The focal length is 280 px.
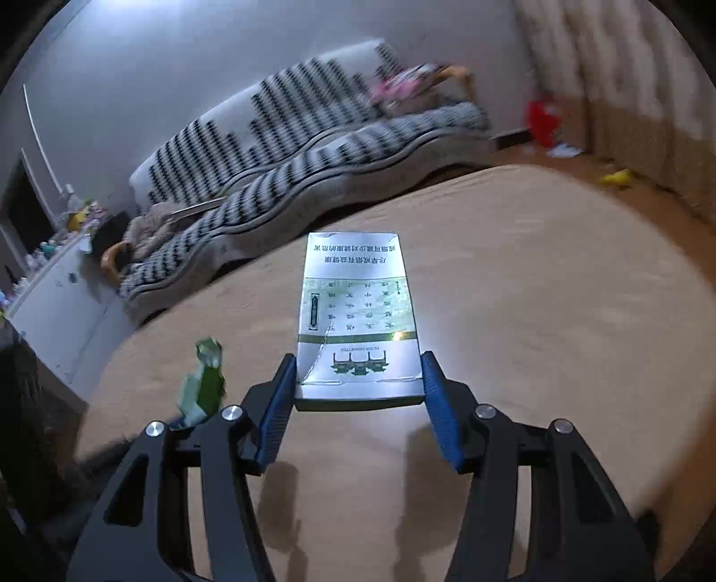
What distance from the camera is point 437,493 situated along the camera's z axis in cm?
14.8

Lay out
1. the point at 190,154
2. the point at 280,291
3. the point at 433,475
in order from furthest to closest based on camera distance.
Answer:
1. the point at 190,154
2. the point at 280,291
3. the point at 433,475

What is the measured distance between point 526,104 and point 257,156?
1.877m

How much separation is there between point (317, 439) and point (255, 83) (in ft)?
5.178

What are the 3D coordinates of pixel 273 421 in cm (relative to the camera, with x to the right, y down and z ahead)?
(-2.8, 4.2, 8.0)

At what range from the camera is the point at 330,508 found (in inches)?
6.36

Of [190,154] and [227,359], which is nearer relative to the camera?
[227,359]

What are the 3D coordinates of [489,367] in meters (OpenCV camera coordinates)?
(0.106, 0.060, 0.203)

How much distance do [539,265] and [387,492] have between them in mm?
266

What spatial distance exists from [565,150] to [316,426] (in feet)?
7.043

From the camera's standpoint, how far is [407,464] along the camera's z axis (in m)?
0.172

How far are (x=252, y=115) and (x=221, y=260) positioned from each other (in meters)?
0.800

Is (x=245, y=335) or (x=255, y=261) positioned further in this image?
(x=255, y=261)

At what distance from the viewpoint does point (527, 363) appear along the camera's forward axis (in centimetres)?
19.0

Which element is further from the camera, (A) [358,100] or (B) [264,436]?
(A) [358,100]

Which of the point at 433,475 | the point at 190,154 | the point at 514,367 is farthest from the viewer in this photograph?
the point at 190,154

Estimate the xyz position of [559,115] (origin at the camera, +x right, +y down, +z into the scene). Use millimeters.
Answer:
(1399, -1253, 1221)

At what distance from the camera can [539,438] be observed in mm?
66

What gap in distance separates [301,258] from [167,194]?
1.237 meters

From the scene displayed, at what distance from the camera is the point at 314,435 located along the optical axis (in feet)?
0.706

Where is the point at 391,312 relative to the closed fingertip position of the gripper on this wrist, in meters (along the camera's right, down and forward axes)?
(0.015, -0.027, 0.014)

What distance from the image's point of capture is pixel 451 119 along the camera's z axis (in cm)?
76.4

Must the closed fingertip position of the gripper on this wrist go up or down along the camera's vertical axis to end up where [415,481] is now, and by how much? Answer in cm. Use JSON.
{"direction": "down", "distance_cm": 9.7}

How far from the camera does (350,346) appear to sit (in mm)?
130

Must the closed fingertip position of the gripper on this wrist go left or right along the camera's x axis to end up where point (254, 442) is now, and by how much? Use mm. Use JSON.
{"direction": "left", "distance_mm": 32}

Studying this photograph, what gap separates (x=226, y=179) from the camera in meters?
1.133

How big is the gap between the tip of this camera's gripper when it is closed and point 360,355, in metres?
0.009
